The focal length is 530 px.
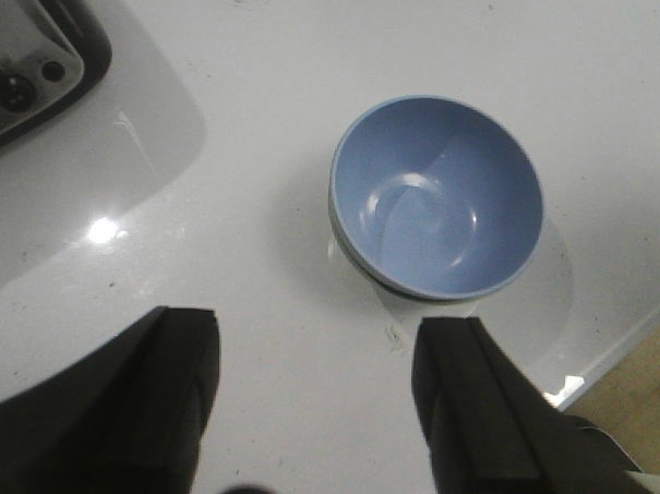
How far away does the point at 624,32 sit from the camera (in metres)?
0.447

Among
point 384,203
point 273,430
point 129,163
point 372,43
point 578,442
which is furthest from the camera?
point 372,43

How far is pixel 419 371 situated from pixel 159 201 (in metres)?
0.327

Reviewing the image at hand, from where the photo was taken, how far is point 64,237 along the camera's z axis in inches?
15.25

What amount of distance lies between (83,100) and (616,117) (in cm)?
42.2

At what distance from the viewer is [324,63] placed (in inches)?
17.24

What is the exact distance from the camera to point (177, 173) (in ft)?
1.331

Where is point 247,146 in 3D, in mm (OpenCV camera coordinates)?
(-65, -78, 413)

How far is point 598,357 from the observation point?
0.363 m

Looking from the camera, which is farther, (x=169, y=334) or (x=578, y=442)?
(x=169, y=334)

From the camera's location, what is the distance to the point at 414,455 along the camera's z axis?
34.3 cm

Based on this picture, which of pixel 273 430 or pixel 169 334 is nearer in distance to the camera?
pixel 169 334

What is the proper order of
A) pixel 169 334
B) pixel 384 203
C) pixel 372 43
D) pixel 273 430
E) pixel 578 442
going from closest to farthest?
1. pixel 578 442
2. pixel 169 334
3. pixel 273 430
4. pixel 384 203
5. pixel 372 43

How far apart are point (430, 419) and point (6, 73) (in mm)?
380

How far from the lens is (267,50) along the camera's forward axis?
44.2 cm

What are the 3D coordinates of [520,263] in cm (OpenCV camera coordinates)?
(11.1, 0.9, 31.5)

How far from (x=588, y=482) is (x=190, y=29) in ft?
1.507

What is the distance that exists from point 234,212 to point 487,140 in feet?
0.609

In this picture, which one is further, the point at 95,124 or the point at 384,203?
the point at 95,124

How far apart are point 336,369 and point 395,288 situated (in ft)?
0.268

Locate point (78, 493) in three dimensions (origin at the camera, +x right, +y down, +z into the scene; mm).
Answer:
(-35, 34, 75)

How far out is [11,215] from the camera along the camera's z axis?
39.3 centimetres

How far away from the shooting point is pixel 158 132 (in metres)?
0.417
